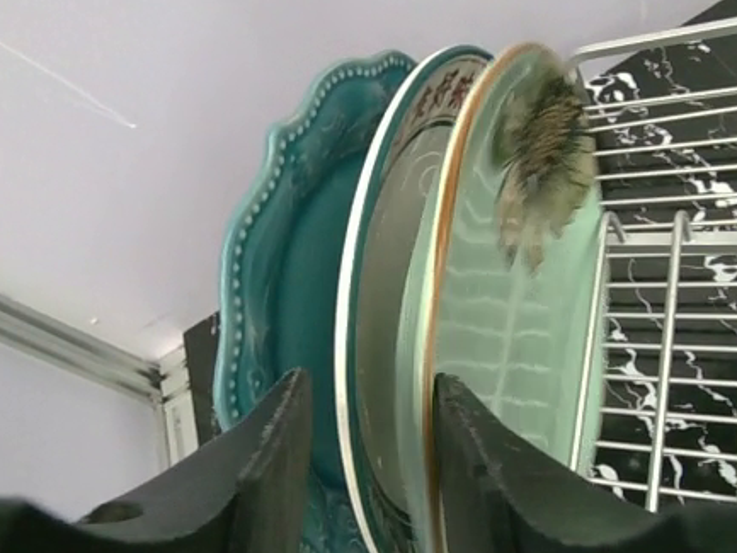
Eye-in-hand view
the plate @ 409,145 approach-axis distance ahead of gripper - 0.07 m.
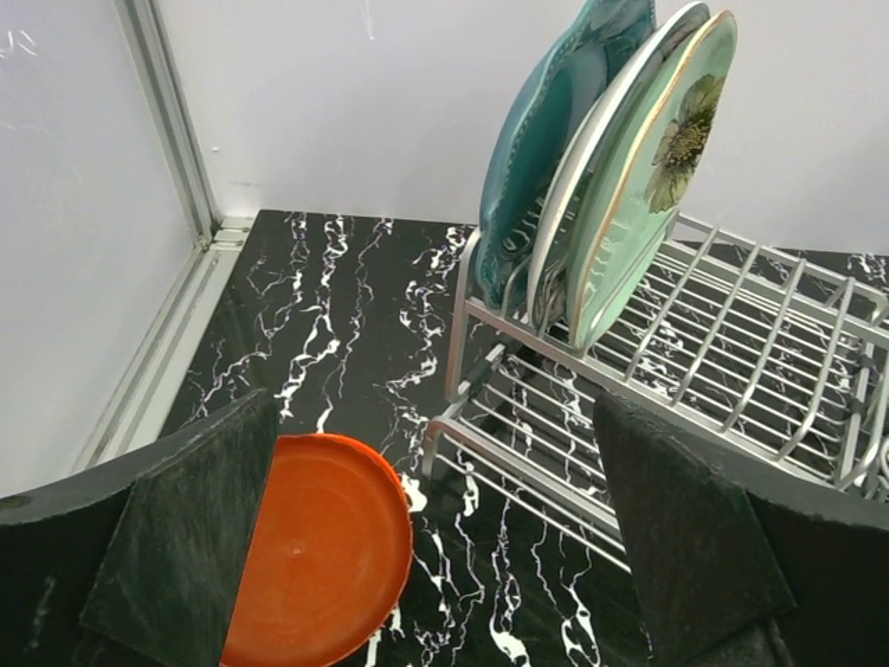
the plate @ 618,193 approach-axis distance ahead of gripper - 0.12 m.
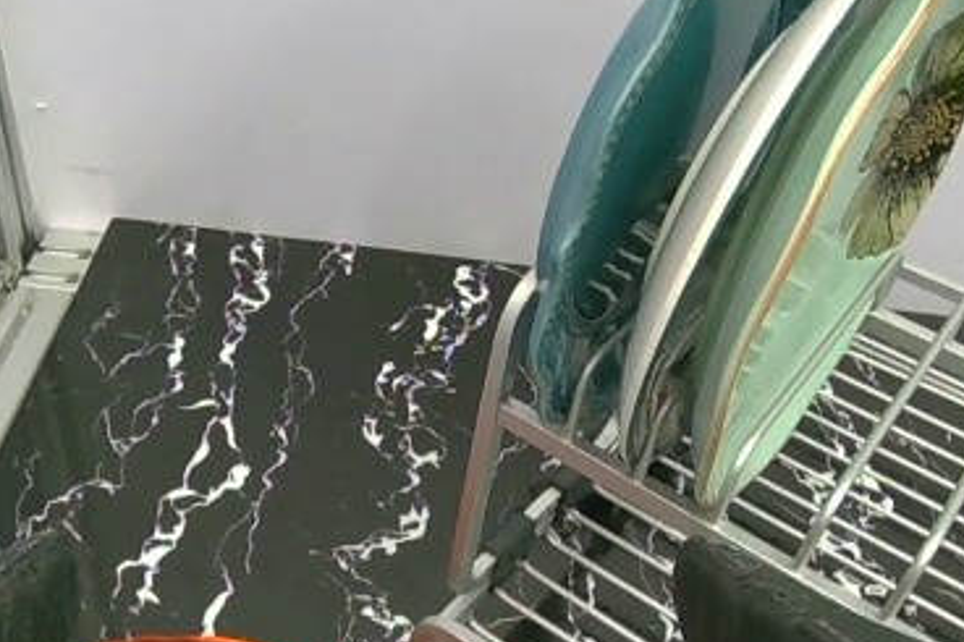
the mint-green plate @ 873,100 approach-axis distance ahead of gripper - 0.14 m.
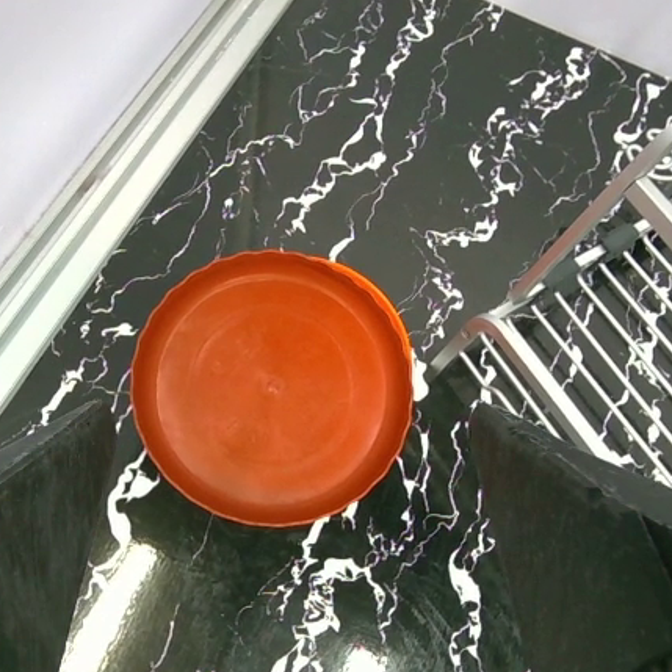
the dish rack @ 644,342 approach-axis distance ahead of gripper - 0.23 m.
